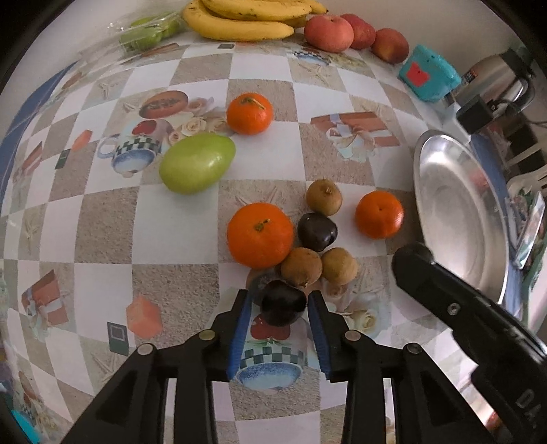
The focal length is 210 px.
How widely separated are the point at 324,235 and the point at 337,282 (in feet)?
0.107

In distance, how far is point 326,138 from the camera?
17.1cm

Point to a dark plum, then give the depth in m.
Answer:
(283, 303), 0.118 m

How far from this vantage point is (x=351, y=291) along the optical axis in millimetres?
148

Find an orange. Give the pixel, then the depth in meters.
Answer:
[259,234], 0.113 meters

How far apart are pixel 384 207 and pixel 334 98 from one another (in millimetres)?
140

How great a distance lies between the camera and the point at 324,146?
0.169 metres

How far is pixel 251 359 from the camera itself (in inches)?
4.94

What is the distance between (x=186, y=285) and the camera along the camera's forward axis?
13.0cm

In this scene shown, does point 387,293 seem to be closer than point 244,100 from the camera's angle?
No

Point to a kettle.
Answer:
(492,80)

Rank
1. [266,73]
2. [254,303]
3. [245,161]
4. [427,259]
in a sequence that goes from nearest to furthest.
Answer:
1. [427,259]
2. [254,303]
3. [245,161]
4. [266,73]

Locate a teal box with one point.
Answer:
(429, 72)

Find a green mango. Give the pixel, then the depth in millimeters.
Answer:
(197, 162), 115 millimeters

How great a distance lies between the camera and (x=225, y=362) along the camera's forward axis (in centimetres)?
6.6

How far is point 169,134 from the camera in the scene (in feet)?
0.488

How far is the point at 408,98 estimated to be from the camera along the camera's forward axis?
0.220 meters

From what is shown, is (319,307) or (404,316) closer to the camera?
(319,307)

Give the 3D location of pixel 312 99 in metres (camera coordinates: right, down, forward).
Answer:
(0.037, -0.144, 0.178)

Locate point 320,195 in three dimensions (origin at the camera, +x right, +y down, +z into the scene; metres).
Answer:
(0.029, -0.030, 0.135)

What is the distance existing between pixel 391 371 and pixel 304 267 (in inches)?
3.07

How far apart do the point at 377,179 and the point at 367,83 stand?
0.160 meters
